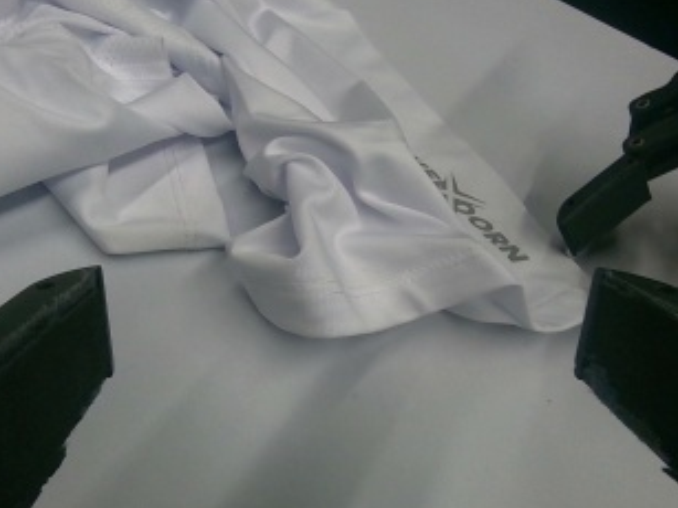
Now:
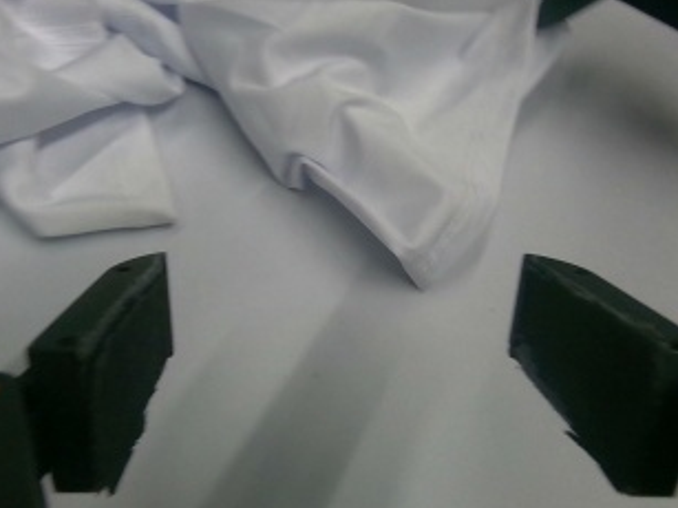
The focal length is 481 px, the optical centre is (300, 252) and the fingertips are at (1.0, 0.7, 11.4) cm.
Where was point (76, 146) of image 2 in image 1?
[141, 172]
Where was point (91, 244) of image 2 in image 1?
[153, 262]
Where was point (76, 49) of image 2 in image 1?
[146, 85]
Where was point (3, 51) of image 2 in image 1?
[89, 87]
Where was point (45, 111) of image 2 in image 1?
[119, 140]
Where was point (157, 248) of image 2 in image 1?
[210, 269]
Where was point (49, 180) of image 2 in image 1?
[117, 202]
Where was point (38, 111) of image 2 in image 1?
[114, 140]
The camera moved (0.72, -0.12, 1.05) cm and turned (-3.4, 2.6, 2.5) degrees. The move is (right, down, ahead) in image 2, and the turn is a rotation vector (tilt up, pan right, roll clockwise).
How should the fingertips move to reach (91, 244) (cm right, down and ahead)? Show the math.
Match in image 1: (153, 262)
Lens distortion: small
Without the rotation = (153, 262) rotated by (3.4, -2.6, -2.5) degrees = (129, 240)
Parallax in x = 129 - 91 = 38 px
Pixels from centre = 129 - 300 = -171 px
Depth = (focal length * move right - pixels from centre * move ahead) / parallax = (481 * 0.72 - (-171) * 1.05) / 38 = (346.32 - (-179.55)) / 38 = 525.87 / 38 = 13.8 cm
Right of the camera = (x - centre x) * depth / focal length = (91 - 300) * 13.8 / 481 = -6.0 cm
Down from the camera = (y - centre y) * depth / focal length = (244 - 252) * 13.8 / 481 = -0.2 cm
From the fingertips = (right, down, depth) - fingertips = (-6.0, -0.2, 13.8) - (1.0, 0.7, 11.4) = (-7.0, -0.9, 2.4) cm
Between the fingers? no
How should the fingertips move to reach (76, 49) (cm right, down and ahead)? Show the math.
Match in image 1: (146, 85)
Lens distortion: small
Without the rotation = (146, 85) rotated by (3.4, -2.6, -2.5) degrees = (110, 57)
Parallax in x = 110 - 76 = 34 px
Pixels from centre = 110 - 300 = -190 px
Depth = (focal length * move right - pixels from centre * move ahead) / parallax = (481 * 0.72 - (-190) * 1.05) / 34 = (346.32 - (-199.5)) / 34 = 545.82 / 34 = 16.1 cm
Right of the camera = (x - centre x) * depth / focal length = (76 - 300) * 16.1 / 481 = -7.5 cm
Down from the camera = (y - centre y) * depth / focal length = (49 - 252) * 16.1 / 481 = -6.8 cm
From the fingertips = (right, down, depth) - fingertips = (-7.5, -6.8, 16.1) - (1.0, 0.7, 11.4) = (-8.5, -7.5, 4.7) cm
Between the fingers? no
